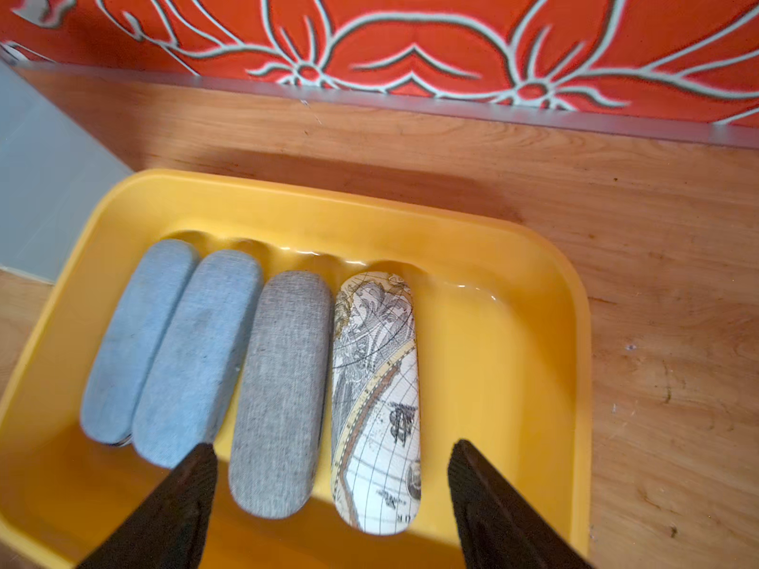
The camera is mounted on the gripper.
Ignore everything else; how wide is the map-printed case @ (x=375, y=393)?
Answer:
0.058 metres
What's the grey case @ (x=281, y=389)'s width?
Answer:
0.063 metres
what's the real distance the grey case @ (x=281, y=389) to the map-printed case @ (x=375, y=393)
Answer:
0.065 metres
